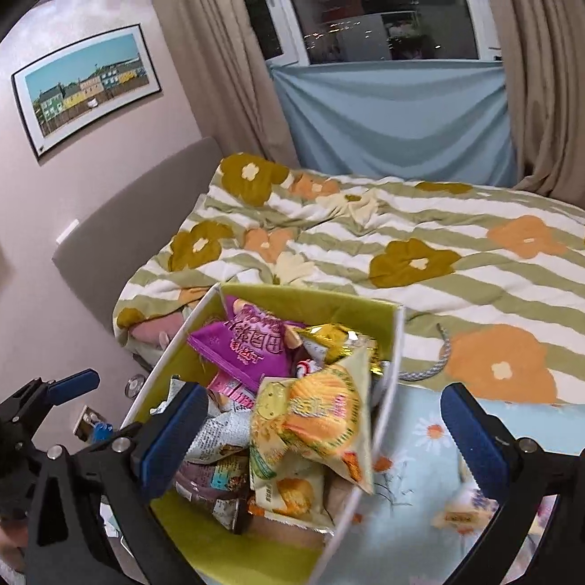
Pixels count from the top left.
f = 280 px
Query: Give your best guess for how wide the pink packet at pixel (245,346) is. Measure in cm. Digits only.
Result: 9.1
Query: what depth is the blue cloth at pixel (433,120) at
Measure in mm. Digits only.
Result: 1014
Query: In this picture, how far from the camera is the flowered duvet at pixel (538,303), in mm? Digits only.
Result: 547
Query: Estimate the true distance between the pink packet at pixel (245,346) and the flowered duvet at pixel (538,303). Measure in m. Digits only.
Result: 0.686
